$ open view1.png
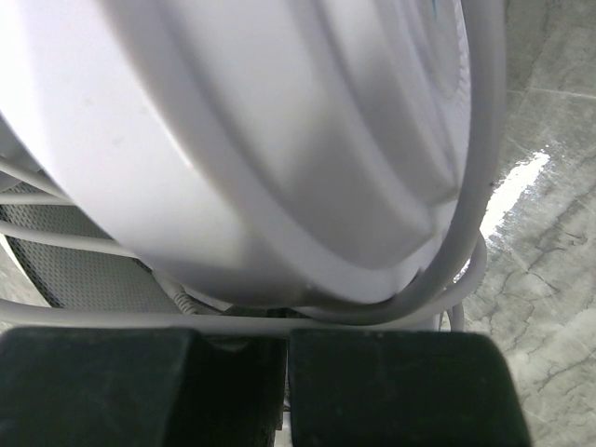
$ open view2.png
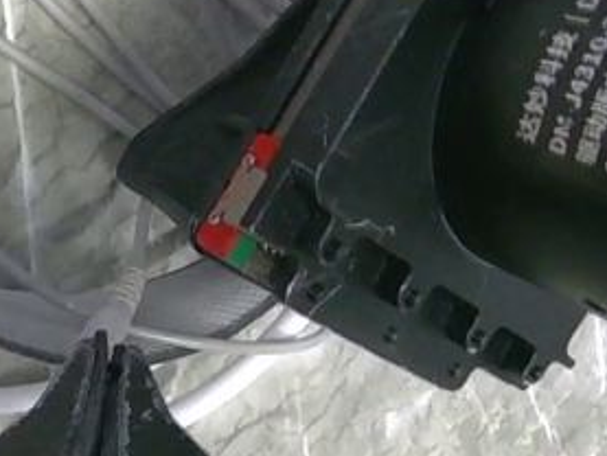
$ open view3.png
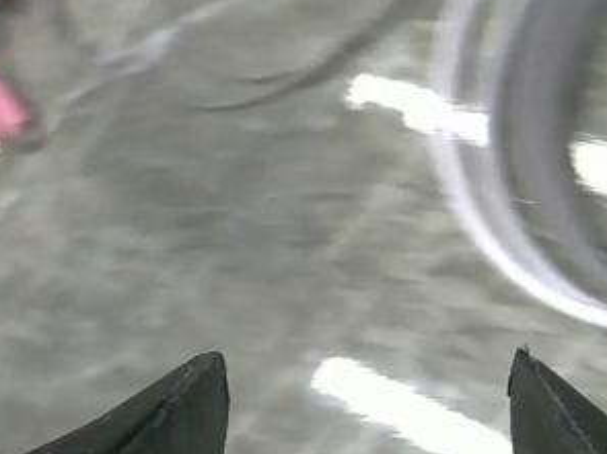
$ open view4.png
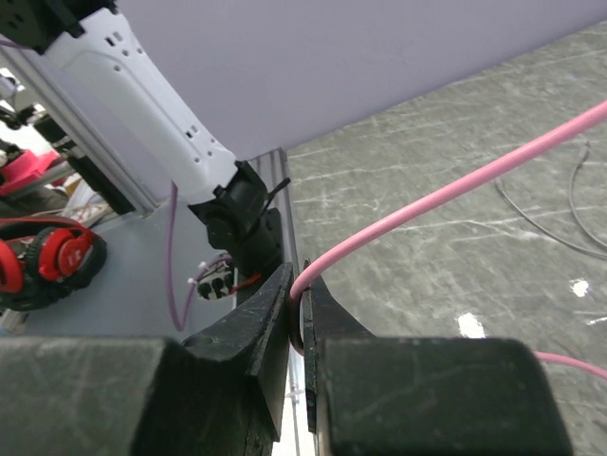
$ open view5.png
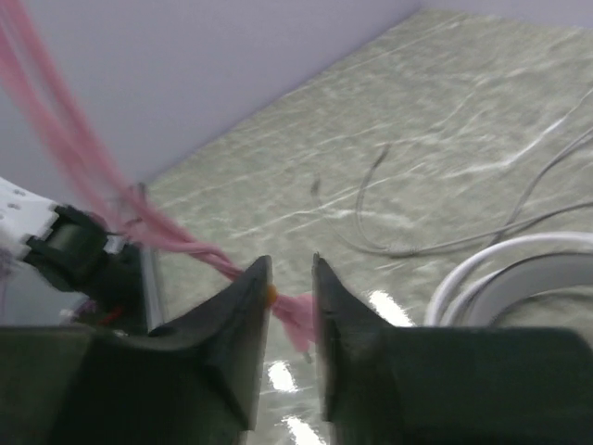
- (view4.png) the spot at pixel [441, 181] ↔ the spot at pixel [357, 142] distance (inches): 8
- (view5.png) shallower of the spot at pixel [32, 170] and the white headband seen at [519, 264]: white headband seen at [519, 264]
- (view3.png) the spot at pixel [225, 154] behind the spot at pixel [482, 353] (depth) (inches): 3
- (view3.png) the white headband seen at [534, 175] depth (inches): 11
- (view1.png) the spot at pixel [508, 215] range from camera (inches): 5
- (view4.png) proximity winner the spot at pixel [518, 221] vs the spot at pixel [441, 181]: spot at pixel [518, 221]
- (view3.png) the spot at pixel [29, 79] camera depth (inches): 19
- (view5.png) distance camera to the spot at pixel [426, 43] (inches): 26
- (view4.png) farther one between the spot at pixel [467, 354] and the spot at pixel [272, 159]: spot at pixel [272, 159]
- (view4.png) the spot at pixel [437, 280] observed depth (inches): 16
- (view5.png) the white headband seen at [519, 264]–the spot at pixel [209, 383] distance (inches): 11
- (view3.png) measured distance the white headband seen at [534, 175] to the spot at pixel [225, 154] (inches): 6
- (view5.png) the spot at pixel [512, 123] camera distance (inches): 18
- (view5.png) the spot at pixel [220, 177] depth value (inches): 25
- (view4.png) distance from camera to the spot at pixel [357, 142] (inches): 26
